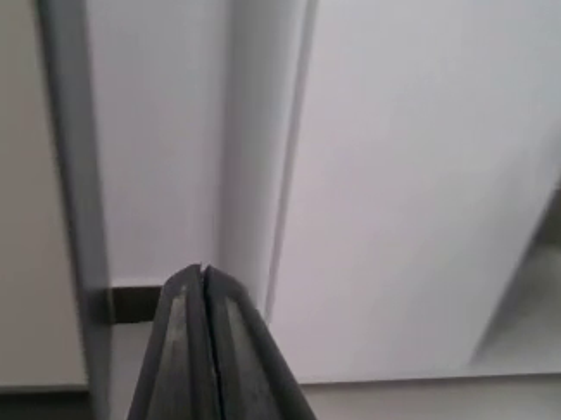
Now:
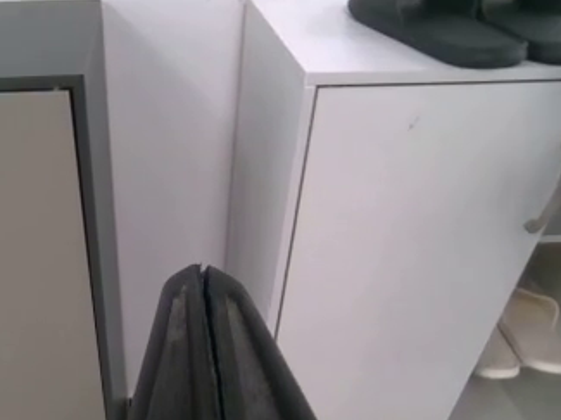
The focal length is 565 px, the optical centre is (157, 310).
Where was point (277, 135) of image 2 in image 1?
out of view
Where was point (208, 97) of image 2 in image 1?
out of view
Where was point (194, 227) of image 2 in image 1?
[187, 33]
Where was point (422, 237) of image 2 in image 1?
out of view
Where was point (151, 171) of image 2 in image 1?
out of view
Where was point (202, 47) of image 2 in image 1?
out of view
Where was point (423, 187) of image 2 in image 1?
out of view
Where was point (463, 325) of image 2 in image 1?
out of view
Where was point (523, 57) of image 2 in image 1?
out of view
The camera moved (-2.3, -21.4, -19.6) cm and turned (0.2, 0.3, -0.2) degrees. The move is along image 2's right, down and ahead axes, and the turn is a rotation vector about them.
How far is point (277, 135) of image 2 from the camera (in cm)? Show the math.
In image 1: out of view, so can't triangulate
Estimated depth ≈ 59.0 cm
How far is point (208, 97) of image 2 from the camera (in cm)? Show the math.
In image 1: out of view, so can't triangulate
Estimated depth ≈ 79.5 cm
